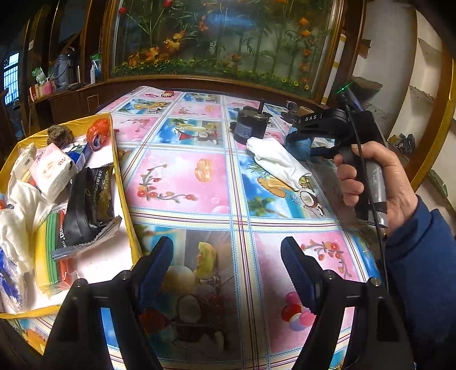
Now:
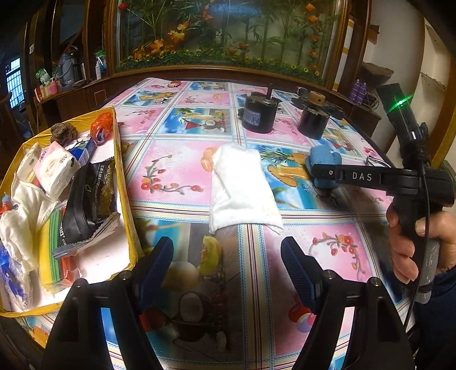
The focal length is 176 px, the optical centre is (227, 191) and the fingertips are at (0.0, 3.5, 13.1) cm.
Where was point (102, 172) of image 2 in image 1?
[100, 178]
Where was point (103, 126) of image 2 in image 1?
[100, 132]
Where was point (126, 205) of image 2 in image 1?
[126, 210]
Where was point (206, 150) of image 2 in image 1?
[199, 161]
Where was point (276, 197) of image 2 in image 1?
[266, 206]
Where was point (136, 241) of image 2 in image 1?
[137, 244]
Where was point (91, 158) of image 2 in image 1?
[87, 163]
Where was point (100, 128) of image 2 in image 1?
[97, 134]
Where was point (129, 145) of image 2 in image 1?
[125, 152]
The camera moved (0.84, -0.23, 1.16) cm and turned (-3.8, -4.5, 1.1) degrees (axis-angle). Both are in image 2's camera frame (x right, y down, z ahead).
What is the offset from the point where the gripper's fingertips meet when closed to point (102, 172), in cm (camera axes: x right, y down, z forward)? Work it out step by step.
Match in image 1: (100, 178)
Lens distortion: large, but it mostly cancels out here
Without the rotation = (100, 178) rotated by (3.8, 4.5, -1.1) degrees = (119, 169)
Parallax in x = 119 − 102 = 17 px
Pixels from centre = 119 − 227 = -108 px
Depth = (focal length × move right − pixels from centre × move ahead) / parallax = (176 × 0.84 − (-108) × 1.16) / 17 = (147.84 − (-125.28)) / 17 = 273.12 / 17 = 16.1 cm
Right of the camera ≈ -14.2 cm
Down from the camera ≈ -2.1 cm
Offset = (right, down, depth) − fingertips = (-14.2, -2.1, 16.1) − (0.0, 3.5, 13.1) = (-14.2, -5.6, 3.0) cm
Between the fingers? no
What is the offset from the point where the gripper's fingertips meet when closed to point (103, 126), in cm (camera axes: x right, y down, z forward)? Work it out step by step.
Match in image 1: (100, 132)
Lens distortion: large, but it mostly cancels out here
Without the rotation = (100, 132) rotated by (3.8, 4.5, -1.1) degrees = (116, 124)
Parallax in x = 116 − 103 = 13 px
Pixels from centre = 116 − 227 = -111 px
Depth = (focal length × move right − pixels from centre × move ahead) / parallax = (176 × 0.84 − (-111) × 1.16) / 13 = (147.84 − (-128.76)) / 13 = 276.6 / 13 = 21.3 cm
Right of the camera ≈ -19.6 cm
Down from the camera ≈ -10.3 cm
Offset = (right, down, depth) − fingertips = (-19.6, -10.3, 21.3) − (0.0, 3.5, 13.1) = (-19.6, -13.8, 8.2) cm
Between the fingers? no
